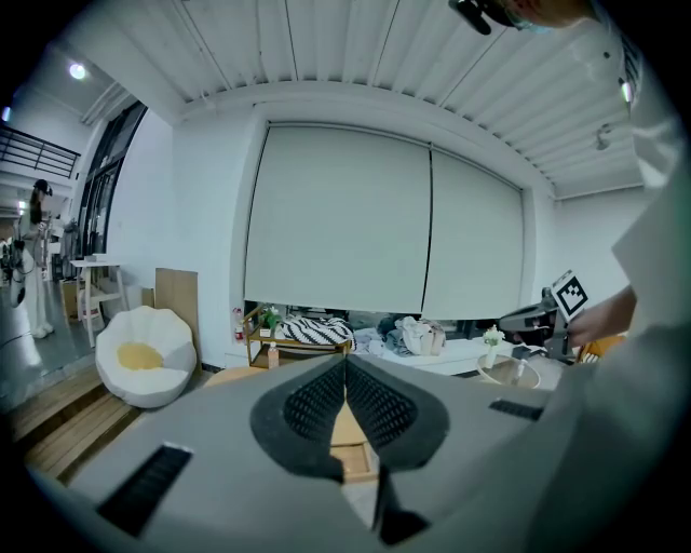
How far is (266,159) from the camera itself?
4.365 ft

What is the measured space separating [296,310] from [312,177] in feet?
5.029

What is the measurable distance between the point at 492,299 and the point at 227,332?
3.013m

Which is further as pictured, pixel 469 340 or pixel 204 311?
pixel 469 340

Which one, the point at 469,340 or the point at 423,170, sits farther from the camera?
the point at 469,340

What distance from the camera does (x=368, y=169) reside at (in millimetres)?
1422

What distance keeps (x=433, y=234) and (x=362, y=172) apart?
95.3 centimetres

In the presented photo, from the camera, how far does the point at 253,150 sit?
1.184 meters

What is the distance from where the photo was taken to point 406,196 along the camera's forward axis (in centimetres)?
148.1

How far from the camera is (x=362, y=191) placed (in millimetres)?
1437

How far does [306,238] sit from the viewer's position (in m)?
1.427

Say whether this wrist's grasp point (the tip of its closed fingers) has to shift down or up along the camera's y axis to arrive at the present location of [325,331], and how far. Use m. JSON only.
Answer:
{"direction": "down", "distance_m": 0.297}

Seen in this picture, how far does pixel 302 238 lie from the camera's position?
1424 mm

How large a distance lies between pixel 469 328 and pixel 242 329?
2590mm

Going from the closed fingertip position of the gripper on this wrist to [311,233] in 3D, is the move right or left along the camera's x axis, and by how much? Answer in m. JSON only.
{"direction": "left", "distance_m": 0.323}

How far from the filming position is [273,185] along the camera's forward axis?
136.2cm

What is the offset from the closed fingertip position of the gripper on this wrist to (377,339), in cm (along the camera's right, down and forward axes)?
(29.7, 58.2, 142.3)

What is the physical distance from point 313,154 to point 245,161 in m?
0.638

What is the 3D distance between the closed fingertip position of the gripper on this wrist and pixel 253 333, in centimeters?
112.6

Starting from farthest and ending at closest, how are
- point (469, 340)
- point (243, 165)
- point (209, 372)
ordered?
1. point (469, 340)
2. point (209, 372)
3. point (243, 165)

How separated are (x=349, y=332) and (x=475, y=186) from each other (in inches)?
87.48

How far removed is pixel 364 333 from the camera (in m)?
1.620

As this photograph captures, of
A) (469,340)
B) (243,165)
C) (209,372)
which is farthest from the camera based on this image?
(469,340)

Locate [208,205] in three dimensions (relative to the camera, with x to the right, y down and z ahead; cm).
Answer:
(-121.0, -61.5, 112.1)

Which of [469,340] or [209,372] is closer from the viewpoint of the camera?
[209,372]

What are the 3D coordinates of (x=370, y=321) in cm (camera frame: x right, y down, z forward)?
(31.2, 58.7, 202.7)

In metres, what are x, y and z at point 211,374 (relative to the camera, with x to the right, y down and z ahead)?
(-1.338, 0.979, 1.189)
